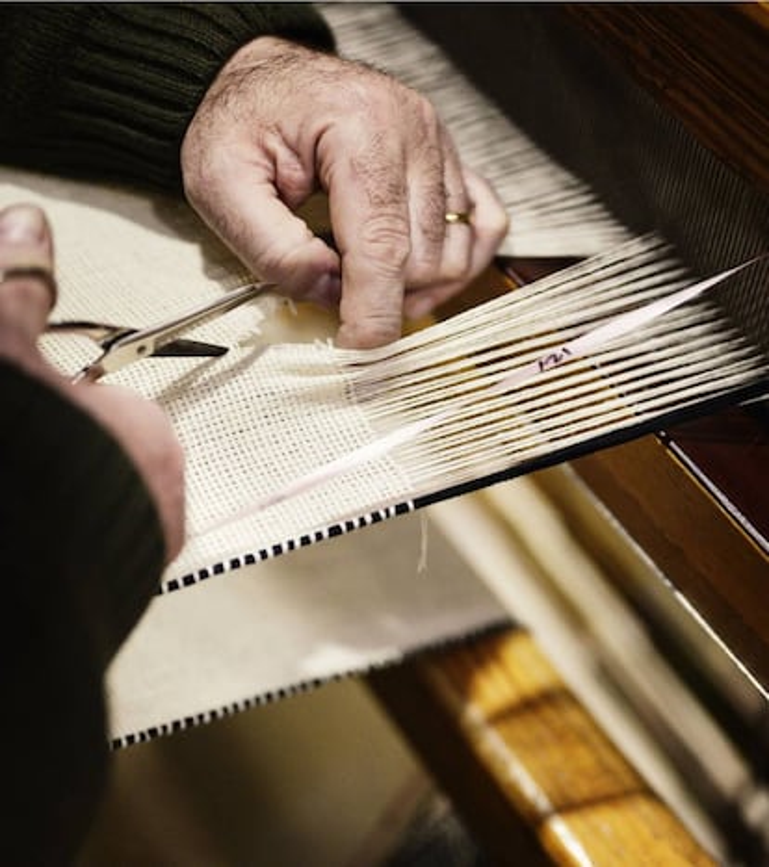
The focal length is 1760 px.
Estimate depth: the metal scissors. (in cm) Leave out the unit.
65.5
